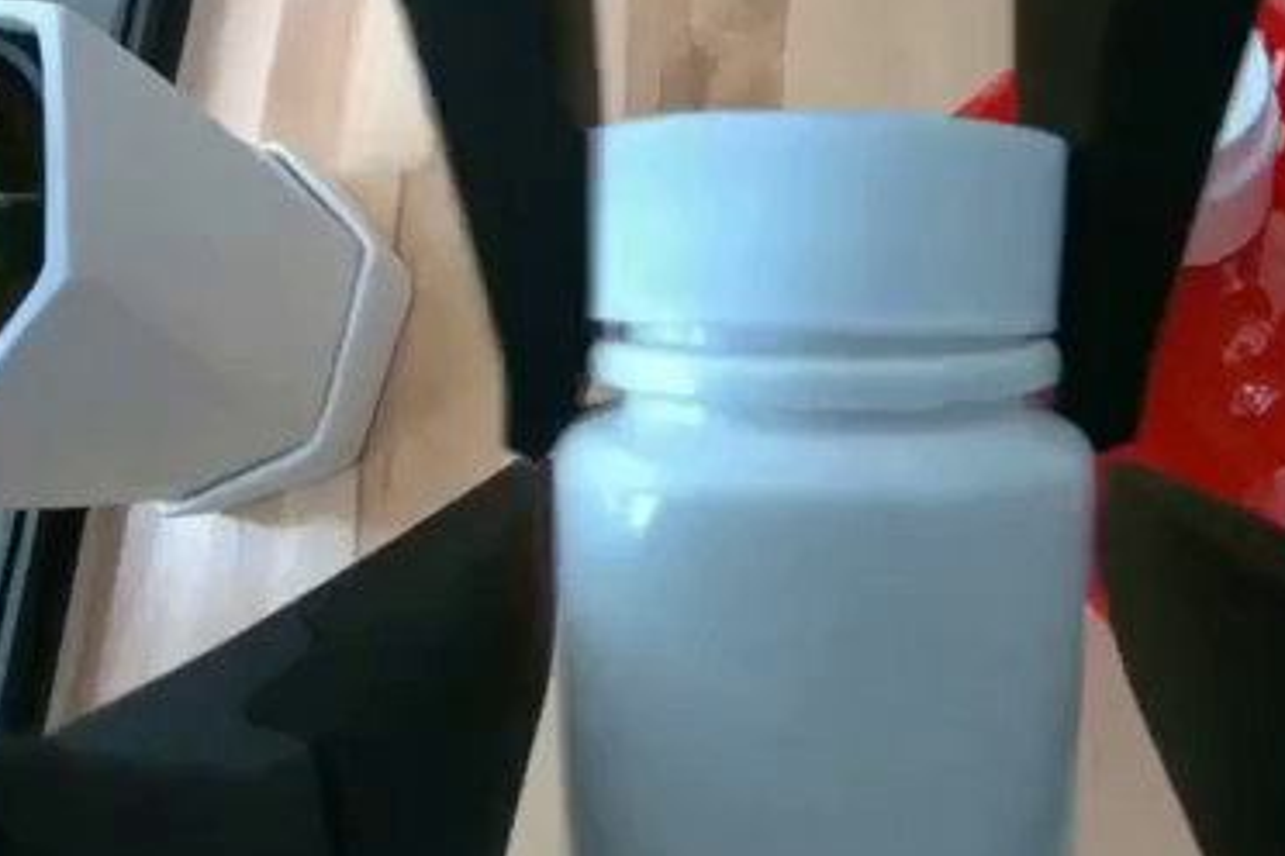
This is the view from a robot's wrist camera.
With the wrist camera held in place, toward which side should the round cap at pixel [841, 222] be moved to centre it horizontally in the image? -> left
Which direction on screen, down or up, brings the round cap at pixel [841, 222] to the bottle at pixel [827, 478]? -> down
